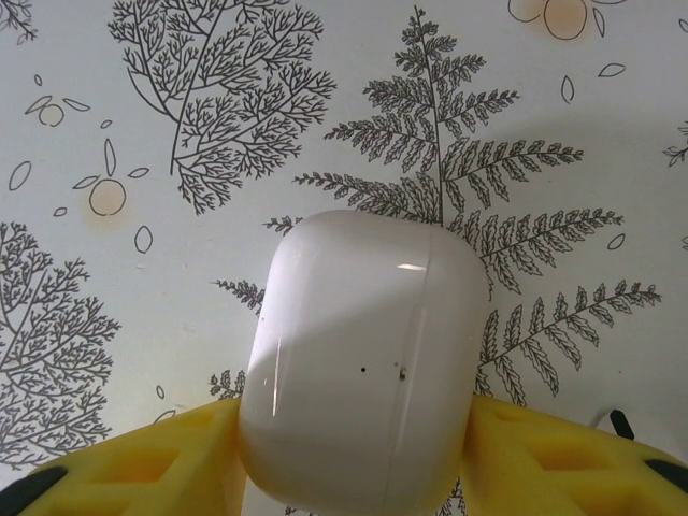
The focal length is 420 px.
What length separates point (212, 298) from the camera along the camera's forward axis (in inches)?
3.86

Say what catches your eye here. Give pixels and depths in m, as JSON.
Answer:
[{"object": "white case", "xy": [360, 355], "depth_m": 0.076}]

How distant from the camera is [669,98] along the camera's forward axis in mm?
102

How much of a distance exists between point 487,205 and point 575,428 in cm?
5.1

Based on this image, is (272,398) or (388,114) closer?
(272,398)

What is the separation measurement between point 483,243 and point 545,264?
0.01 meters

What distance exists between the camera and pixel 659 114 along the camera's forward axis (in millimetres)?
102

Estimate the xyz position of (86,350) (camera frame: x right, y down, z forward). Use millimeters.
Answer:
(-61, 22, 97)

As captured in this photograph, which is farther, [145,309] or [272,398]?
[145,309]

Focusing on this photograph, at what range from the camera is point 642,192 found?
0.10m

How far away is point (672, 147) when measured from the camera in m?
0.10

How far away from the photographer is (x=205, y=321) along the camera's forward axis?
0.10 meters

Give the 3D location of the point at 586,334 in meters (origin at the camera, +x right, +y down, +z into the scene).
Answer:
(0.056, 0.018, 0.097)

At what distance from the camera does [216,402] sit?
0.09 m

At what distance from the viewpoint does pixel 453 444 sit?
77 millimetres

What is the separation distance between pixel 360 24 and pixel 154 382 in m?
0.10

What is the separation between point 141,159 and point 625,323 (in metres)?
0.12
